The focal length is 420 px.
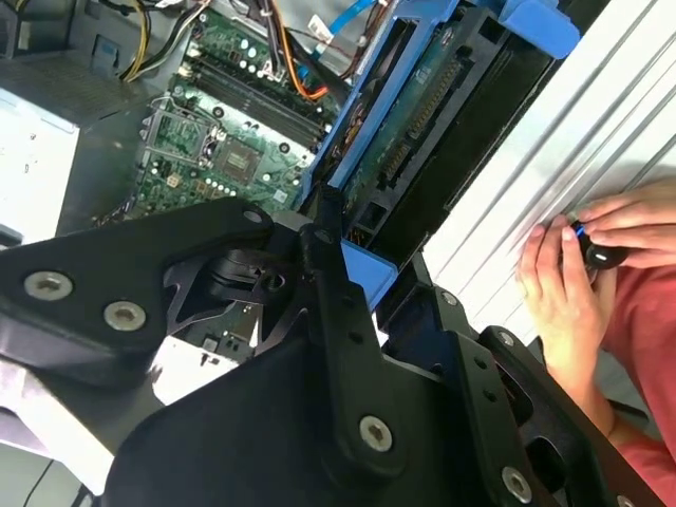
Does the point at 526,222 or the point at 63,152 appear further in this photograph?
the point at 526,222

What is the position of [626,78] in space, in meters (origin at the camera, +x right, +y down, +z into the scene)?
(0.288, -0.171, 0.410)

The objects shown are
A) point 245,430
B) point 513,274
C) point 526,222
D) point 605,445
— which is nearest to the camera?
point 245,430

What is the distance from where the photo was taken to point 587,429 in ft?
0.30

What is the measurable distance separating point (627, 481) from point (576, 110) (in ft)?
1.43

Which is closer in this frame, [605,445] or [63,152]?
[605,445]

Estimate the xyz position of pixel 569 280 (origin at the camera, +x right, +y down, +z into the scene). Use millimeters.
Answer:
(258, 32, 460)

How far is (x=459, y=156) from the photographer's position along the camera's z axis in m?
0.12

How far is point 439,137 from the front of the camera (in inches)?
4.57

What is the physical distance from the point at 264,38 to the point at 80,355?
0.40 meters

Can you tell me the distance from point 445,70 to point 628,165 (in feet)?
1.48

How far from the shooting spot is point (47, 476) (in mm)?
1226

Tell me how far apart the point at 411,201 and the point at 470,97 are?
0.03 meters

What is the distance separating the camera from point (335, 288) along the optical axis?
9.2 cm

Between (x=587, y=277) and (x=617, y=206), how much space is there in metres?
0.08

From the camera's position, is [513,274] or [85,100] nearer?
[85,100]

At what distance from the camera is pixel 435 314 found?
0.11 metres

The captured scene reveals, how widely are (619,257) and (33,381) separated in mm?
517

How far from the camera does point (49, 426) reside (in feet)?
0.21

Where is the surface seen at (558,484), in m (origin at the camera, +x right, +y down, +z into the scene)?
(0.047, 0.049, 0.088)

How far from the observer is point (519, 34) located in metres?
0.10

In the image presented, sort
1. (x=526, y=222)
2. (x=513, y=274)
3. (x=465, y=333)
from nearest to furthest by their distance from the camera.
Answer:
(x=465, y=333) → (x=526, y=222) → (x=513, y=274)

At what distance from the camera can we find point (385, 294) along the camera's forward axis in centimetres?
12.6
